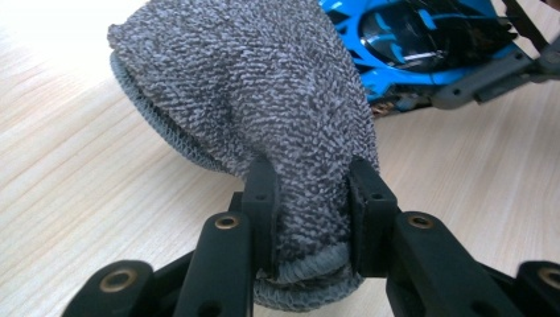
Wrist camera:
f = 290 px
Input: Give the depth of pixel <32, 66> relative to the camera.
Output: Roughly 7.7in.
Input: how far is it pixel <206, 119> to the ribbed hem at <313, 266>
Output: It comes to 2.3in.
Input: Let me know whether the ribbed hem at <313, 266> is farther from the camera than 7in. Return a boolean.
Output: false
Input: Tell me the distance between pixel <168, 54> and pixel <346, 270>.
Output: My estimate is 3.5in.
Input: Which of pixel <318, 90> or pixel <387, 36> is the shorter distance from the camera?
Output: That's pixel <318, 90>.
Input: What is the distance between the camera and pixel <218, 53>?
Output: The depth is 3.7in.
